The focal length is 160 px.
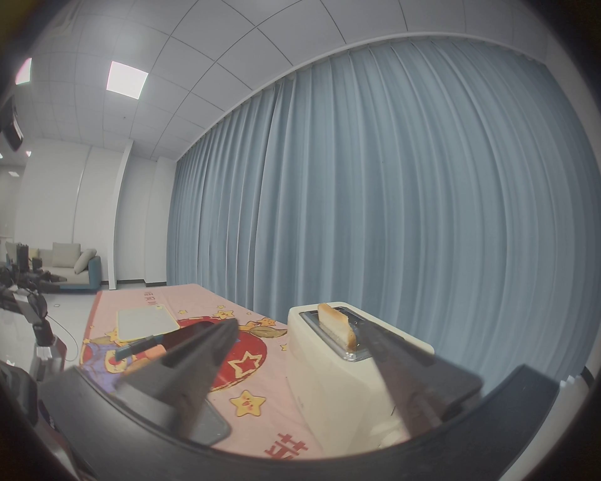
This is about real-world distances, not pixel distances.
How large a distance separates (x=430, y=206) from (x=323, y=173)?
2.226 feet

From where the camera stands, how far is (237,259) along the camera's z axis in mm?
1408

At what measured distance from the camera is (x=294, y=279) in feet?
3.754

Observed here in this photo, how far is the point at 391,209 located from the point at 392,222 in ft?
0.243

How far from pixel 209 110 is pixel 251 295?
2.567m

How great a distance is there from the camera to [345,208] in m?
0.950

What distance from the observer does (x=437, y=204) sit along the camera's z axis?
0.666 m

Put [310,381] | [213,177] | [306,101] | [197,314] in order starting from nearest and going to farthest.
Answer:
[310,381] < [197,314] < [306,101] < [213,177]

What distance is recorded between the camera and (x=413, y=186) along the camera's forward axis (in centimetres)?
73.1

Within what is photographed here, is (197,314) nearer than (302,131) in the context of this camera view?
Yes

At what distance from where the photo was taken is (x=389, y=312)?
766 millimetres

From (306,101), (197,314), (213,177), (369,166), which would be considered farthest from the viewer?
(213,177)

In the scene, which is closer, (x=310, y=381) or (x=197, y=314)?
(x=310, y=381)

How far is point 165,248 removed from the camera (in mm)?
2932

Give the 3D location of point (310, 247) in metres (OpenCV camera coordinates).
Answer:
(0.066, 0.052, 1.043)

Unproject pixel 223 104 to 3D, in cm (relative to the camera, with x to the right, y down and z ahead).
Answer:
(-106.2, -187.9, 171.6)

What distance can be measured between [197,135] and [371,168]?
3.070 metres

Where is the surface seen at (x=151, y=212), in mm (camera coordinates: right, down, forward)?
(-3207, -583, 2703)

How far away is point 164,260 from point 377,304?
157.62 inches

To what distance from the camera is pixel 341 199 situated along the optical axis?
958 mm

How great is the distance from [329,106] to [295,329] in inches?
56.18

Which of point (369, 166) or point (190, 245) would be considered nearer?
point (369, 166)

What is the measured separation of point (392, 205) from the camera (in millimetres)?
813
